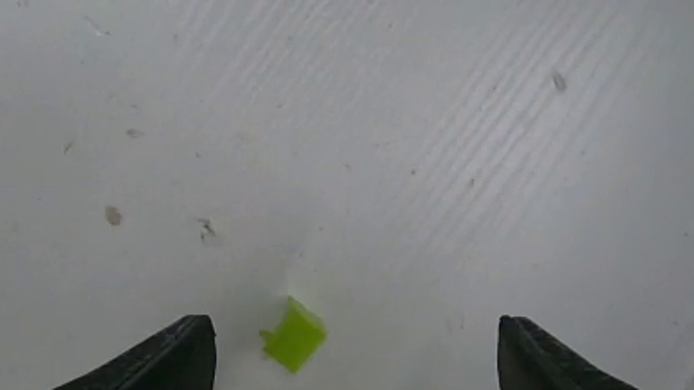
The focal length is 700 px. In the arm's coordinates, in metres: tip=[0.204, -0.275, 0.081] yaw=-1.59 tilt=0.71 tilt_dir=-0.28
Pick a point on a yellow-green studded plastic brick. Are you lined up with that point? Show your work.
Yellow-green studded plastic brick: pixel (299, 333)
Spot straight below the gripper: (311, 258)
Error right in the image ≈ -0.005 m
Error up in the image ≈ -0.024 m
Image right, in the arm's axes = (cos(yaw), sin(yaw)) = (cos(-1.59), sin(-1.59)) = (-0.019, -1.000)
Image up, in the arm's axes = (-sin(yaw), cos(yaw)) = (1.000, -0.019)
Move = error right · image right + error up · image up = -0.005 · (-0.019, -1.000) + (-0.024) · (1.000, -0.019) = (-0.024, 0.005) m
New position = tip + move = (0.204, -0.275) + (-0.024, 0.005) = (0.180, -0.270) m
Distance to move = √((-0.024)² + 0.005²) = 0.025 m
Lined up (within 0.02 m)? 0.025 ≥ 0.02, so no
